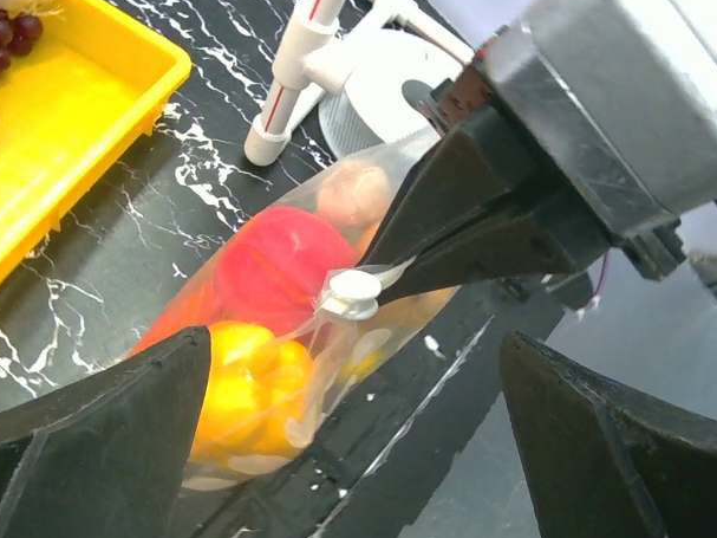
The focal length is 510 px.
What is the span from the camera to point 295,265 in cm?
23.0

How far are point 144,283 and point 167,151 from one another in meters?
0.136

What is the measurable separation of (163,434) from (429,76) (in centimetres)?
55.8

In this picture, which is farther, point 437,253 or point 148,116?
point 148,116

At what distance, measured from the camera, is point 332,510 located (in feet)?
1.285

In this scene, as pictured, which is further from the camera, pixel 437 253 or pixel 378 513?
pixel 378 513

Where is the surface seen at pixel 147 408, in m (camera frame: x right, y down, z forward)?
(-0.044, 0.029, 0.105)

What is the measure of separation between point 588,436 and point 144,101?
1.378 ft

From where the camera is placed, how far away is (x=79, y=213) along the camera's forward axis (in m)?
0.412

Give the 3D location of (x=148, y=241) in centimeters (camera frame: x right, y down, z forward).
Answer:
(-17.5, -2.2, 42.6)

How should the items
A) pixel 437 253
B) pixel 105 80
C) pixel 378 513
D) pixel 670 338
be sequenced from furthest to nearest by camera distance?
pixel 670 338 > pixel 105 80 > pixel 378 513 > pixel 437 253

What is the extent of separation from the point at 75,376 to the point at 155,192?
172 mm

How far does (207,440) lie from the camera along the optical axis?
0.710ft

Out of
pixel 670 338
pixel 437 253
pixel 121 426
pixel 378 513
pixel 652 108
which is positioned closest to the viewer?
pixel 121 426

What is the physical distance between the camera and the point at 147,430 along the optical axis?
0.344 feet

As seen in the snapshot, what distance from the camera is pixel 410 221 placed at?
17.5cm

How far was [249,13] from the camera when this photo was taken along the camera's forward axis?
609 millimetres

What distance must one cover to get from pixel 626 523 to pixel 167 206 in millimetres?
435

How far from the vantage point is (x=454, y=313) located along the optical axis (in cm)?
53.4

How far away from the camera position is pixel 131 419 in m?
0.098

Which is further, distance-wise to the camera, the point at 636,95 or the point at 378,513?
the point at 378,513

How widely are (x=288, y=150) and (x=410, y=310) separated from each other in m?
0.350

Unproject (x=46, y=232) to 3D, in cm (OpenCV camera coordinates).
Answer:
(-23.7, -2.8, 38.7)
